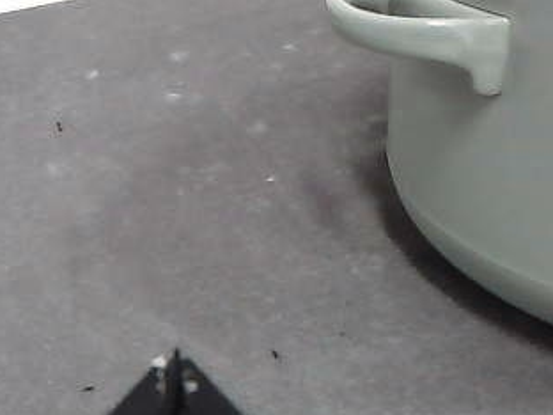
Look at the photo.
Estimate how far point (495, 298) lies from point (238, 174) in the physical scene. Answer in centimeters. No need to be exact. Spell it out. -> Sixteen centimetres
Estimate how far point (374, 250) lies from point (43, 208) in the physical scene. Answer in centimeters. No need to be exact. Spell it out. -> Eighteen centimetres
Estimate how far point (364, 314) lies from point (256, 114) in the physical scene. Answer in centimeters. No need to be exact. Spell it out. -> Twenty centimetres
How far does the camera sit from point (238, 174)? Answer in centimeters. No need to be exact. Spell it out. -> Forty-three centimetres
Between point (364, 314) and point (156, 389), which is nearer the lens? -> Point (156, 389)
